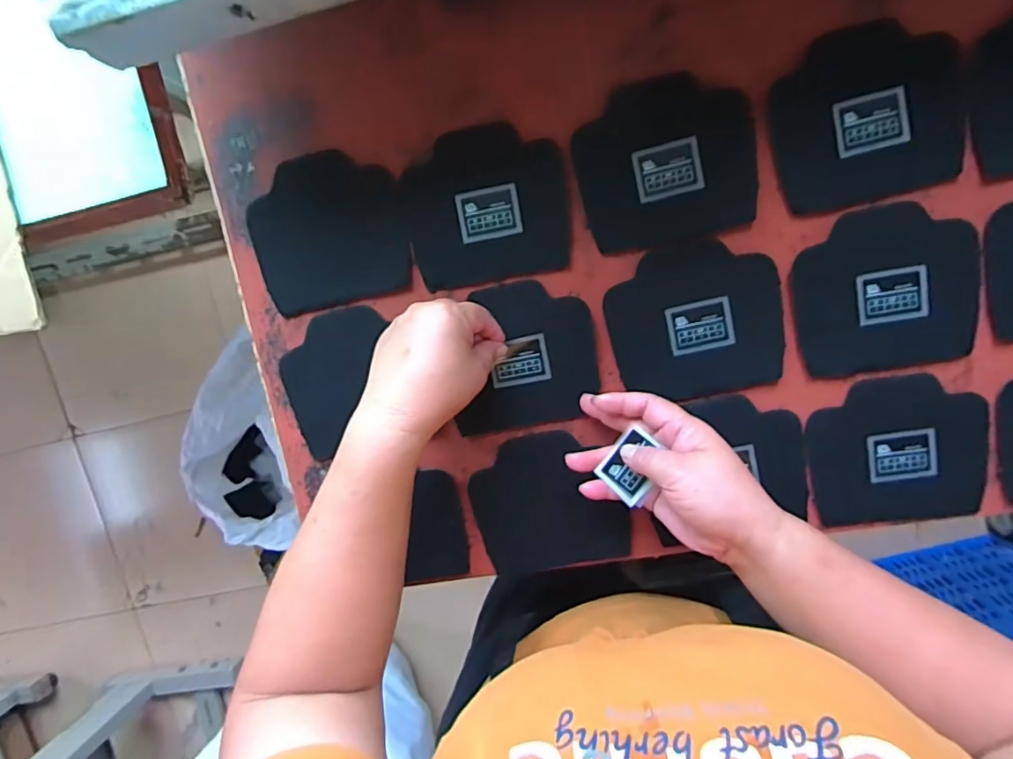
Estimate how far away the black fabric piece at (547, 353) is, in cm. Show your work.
Endpoints: (525, 280), (525, 427)
Physical span ~ 12.1 cm
Span in the image = 427 - 280 = 147 px
Focal length ~ 540 px
Depth = focal length * physical span / span in the image = 540 * 12.1 / 147 = 44.4 cm
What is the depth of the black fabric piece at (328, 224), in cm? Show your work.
Endpoints: (253, 247), (403, 211)
Physical span ~ 12.7 cm
Span in the image = sqrt((403 - 253)**2 + (247 - 211)**2) = 154 px
Depth = focal length * physical span / span in the image = 540 * 12.7 / 154 = 44.5 cm
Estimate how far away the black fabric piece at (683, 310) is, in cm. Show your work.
Endpoints: (605, 320), (783, 320)
Physical span ~ 14.0 cm
Span in the image = 783 - 605 = 178 px
Depth = focal length * physical span / span in the image = 540 * 14.0 / 178 = 42.5 cm
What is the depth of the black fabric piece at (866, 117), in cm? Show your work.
Endpoints: (767, 118), (966, 118)
Physical span ~ 14.3 cm
Span in the image = 966 - 767 = 199 px
Depth = focal length * physical span / span in the image = 540 * 14.3 / 199 = 38.8 cm
